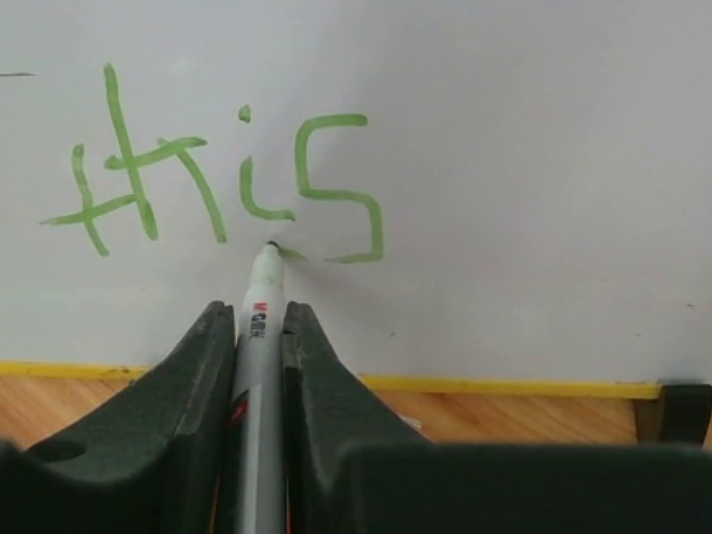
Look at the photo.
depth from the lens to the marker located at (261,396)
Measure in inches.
~4.4 in
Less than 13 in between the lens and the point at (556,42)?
yes
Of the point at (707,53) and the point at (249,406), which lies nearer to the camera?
the point at (249,406)
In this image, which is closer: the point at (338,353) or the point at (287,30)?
the point at (287,30)
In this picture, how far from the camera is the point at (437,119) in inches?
~6.6 in
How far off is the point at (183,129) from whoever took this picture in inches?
~6.8 in
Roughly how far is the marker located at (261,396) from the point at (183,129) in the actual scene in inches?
~3.4 in
